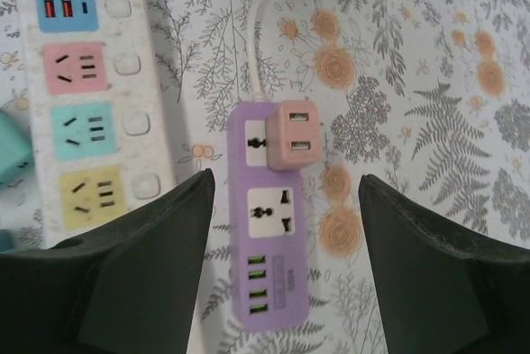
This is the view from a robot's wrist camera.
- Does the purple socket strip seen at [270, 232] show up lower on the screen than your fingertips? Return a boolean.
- True.
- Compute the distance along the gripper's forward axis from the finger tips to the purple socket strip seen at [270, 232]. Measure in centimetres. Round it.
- 3 centimetres.
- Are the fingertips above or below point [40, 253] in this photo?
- Above.
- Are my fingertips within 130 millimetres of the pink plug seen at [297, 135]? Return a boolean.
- True
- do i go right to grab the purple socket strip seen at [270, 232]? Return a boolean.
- False
